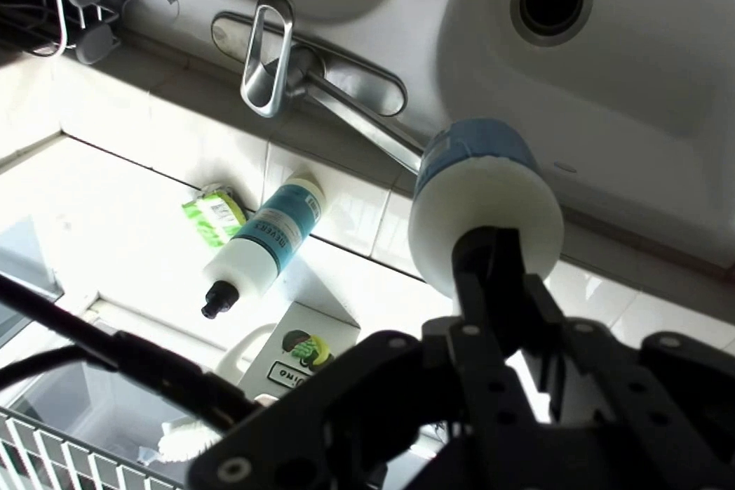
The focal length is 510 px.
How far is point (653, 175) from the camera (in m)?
0.611
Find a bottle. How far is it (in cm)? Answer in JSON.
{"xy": [243, 271], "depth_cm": 48.6}
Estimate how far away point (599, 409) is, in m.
0.097
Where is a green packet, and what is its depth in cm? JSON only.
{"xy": [214, 215], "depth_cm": 65.0}
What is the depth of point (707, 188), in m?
0.607
